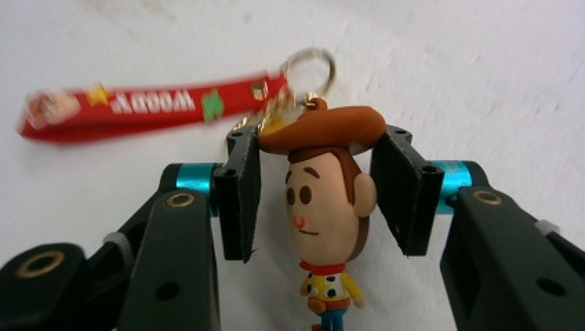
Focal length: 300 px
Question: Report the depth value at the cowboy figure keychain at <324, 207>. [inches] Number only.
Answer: 3.4

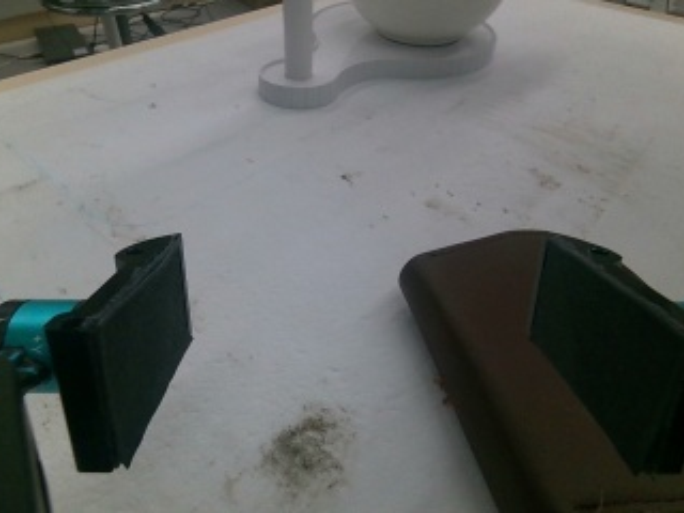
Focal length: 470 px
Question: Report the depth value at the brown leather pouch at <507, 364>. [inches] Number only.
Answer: 5.8

